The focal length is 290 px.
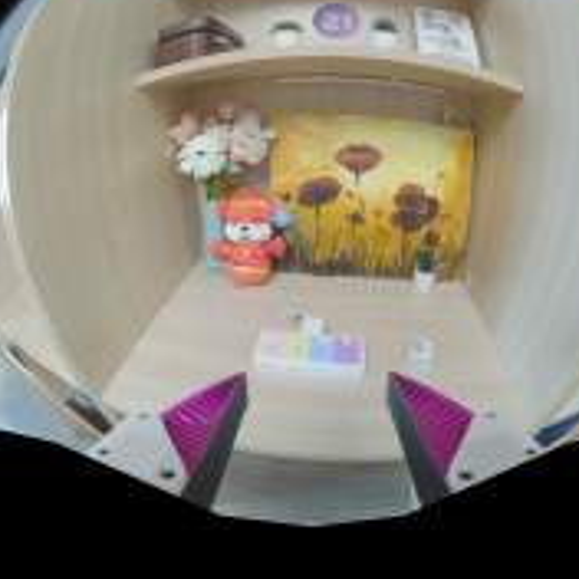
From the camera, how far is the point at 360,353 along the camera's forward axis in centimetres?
46.2

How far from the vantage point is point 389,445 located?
34.9 centimetres

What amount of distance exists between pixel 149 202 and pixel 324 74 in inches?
19.36

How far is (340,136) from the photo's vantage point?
59.3 cm

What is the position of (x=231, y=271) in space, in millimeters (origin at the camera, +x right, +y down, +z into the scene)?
(-139, -42, 684)

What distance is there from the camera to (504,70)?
0.32 m

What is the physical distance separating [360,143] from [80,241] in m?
0.61

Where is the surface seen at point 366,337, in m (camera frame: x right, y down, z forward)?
(0.149, 0.095, 0.544)

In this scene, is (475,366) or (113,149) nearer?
(113,149)

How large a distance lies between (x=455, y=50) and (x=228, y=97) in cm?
58.4

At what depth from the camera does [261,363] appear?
467 mm

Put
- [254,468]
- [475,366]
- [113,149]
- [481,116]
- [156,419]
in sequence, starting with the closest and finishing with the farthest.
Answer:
1. [156,419]
2. [113,149]
3. [475,366]
4. [481,116]
5. [254,468]

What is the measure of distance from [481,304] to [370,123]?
497 millimetres

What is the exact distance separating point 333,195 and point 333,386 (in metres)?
0.43

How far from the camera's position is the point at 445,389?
0.41 meters

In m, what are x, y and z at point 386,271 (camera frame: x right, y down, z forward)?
(0.244, -0.044, 0.698)

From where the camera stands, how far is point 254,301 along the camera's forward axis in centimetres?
66.2

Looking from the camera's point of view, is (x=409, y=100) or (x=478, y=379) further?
(x=409, y=100)

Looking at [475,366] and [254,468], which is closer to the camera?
[475,366]

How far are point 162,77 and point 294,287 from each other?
561 millimetres

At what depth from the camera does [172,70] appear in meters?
0.38

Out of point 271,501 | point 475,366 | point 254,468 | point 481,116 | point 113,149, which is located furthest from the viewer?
point 254,468

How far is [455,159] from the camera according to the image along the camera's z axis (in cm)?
55.3
